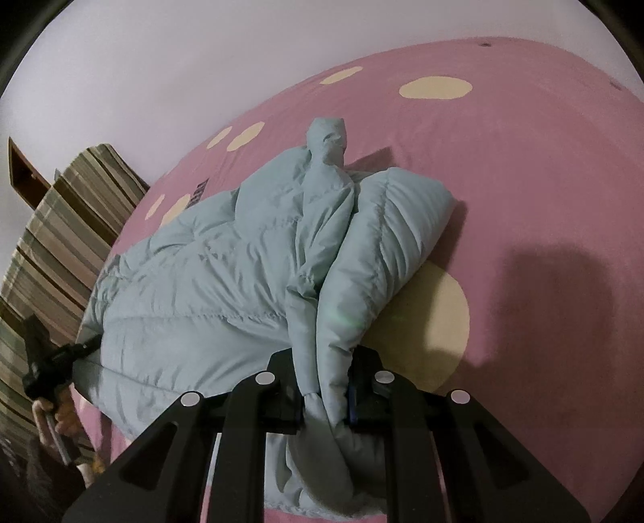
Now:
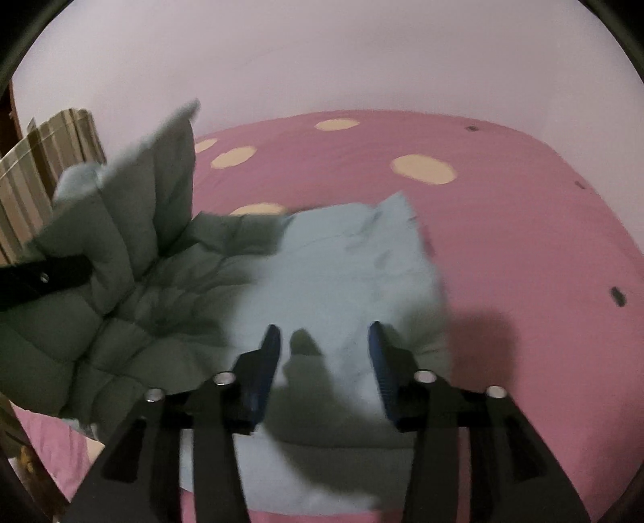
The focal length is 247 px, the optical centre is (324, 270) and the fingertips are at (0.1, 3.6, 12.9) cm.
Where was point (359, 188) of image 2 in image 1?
[362, 125]
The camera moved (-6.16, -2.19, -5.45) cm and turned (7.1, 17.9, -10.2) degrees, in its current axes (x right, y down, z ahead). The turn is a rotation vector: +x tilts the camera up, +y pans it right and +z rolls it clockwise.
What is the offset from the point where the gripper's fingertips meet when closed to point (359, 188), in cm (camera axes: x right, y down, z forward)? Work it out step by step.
In image 1: (362, 125)
Lens distortion: too large to triangulate
Depth ≈ 34.0 cm
Right of the camera ≈ 5.0 cm
Down from the camera ≈ -11.8 cm
From the fingertips = (right, down, depth) - fingertips = (5.0, -11.8, 34.0) - (0.1, 3.6, 12.9) = (4.9, -15.4, 21.1) cm
Is that point where the fingertips would close? no
